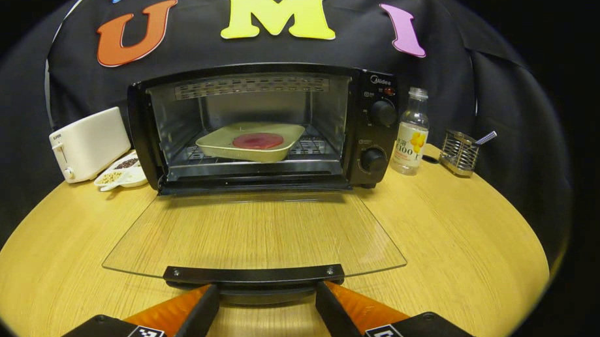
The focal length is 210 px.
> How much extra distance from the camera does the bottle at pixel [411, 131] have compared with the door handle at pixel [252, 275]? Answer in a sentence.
The depth of the bottle at pixel [411, 131] minus the depth of the door handle at pixel [252, 275] comes out to 199 mm.
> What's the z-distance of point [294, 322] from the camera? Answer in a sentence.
In this image, the depth of point [294, 322] is roughly 115 mm.
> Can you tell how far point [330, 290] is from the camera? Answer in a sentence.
The camera is separated from point [330, 290] by 114 mm.
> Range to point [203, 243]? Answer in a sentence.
The photo places point [203, 243] at a depth of 188 mm.
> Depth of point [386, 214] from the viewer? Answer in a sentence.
The range from the camera to point [386, 214] is 252 mm.
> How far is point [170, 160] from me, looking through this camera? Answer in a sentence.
The distance between the lens and point [170, 160] is 251 mm.
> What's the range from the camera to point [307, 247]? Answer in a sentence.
Measured from the camera, point [307, 247] is 196 mm away.
